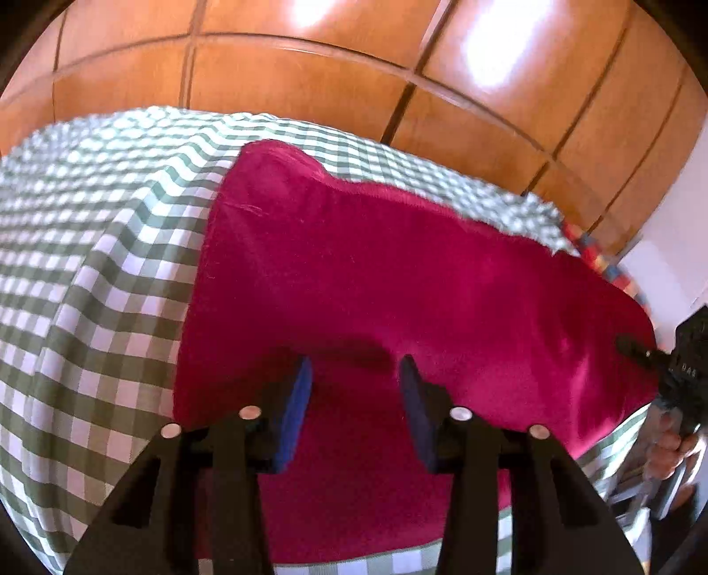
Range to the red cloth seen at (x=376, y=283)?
158 mm
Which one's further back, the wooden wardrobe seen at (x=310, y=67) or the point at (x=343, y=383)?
The wooden wardrobe seen at (x=310, y=67)
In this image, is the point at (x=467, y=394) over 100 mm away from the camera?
Yes
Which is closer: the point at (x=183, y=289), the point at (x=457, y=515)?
The point at (x=457, y=515)
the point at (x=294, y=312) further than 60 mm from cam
Yes
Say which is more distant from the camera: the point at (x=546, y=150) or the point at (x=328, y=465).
The point at (x=546, y=150)
